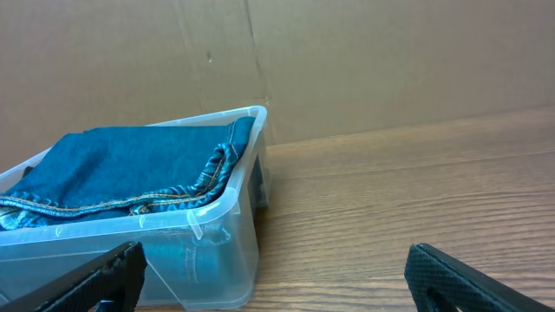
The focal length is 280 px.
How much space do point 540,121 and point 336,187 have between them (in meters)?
0.387

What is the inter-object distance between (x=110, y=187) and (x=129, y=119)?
390 millimetres

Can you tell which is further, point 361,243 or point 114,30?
point 114,30

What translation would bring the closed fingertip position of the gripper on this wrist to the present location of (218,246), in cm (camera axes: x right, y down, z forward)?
(-5.0, 4.5, 15.1)

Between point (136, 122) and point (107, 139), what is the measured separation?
273 mm

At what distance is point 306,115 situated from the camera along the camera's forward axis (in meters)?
0.611

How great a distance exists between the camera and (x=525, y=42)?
50.6 cm

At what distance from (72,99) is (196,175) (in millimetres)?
529

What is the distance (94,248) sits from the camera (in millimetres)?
244

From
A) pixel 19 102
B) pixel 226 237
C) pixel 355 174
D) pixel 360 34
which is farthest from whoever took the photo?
pixel 19 102

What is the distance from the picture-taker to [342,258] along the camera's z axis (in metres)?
0.317

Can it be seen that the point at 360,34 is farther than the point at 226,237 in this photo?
Yes

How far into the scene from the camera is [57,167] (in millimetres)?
358

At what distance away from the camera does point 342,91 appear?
22.82 inches

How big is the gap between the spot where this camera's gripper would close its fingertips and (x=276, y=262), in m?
0.255

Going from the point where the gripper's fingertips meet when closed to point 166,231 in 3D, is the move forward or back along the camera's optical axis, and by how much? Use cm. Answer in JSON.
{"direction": "forward", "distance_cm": 13.1}

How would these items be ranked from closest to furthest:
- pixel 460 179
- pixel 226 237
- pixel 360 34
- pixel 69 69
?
pixel 226 237
pixel 460 179
pixel 360 34
pixel 69 69

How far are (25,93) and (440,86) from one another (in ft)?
3.052

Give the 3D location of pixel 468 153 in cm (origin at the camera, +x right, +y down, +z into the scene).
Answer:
(31.1, -0.2, 44.8)

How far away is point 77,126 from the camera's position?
687 millimetres

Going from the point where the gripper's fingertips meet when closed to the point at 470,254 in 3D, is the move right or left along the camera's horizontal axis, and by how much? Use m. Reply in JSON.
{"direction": "right", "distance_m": 0.202}

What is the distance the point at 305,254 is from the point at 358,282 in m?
0.069

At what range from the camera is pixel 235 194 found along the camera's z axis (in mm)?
236

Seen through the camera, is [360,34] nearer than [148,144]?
No

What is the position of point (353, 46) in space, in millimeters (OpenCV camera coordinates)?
(151, -210, 542)

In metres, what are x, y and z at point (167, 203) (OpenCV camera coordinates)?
(-0.106, 0.048, 0.277)

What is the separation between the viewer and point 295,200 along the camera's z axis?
1.420ft
